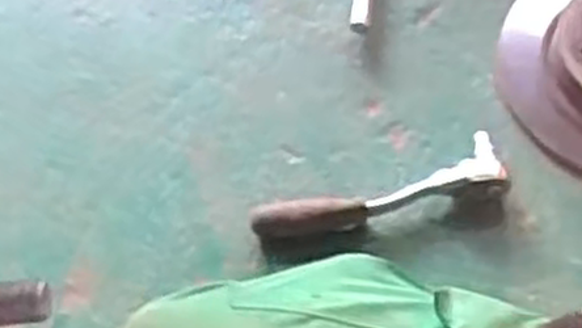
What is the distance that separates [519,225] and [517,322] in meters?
0.350

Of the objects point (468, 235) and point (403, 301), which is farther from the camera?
point (468, 235)

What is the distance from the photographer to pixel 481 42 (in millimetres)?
1017

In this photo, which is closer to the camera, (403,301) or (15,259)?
(403,301)

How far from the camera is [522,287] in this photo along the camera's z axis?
0.889m

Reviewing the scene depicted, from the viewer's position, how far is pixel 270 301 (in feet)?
2.103

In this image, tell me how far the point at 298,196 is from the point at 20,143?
294mm

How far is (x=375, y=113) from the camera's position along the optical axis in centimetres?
98.6

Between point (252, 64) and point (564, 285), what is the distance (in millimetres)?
384

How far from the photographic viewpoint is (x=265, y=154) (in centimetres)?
97.2

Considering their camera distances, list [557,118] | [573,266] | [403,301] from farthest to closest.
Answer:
[557,118] → [573,266] → [403,301]

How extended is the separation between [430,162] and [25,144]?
1.344 feet

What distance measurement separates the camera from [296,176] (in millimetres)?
958

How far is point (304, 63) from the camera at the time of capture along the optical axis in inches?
40.02

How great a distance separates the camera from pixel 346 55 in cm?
101.1

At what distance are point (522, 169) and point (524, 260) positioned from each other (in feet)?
0.310

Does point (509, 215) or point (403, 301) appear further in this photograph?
point (509, 215)

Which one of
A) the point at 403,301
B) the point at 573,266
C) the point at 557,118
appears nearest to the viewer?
the point at 403,301

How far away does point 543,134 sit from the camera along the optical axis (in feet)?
3.191

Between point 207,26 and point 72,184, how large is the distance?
22.3 centimetres

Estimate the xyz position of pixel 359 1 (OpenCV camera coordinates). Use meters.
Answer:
(0.073, -0.171, 1.029)

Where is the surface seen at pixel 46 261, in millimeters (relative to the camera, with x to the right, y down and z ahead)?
(-232, 93, 936)

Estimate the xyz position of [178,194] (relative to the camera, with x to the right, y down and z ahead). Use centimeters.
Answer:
(-11.0, 3.0, 96.1)
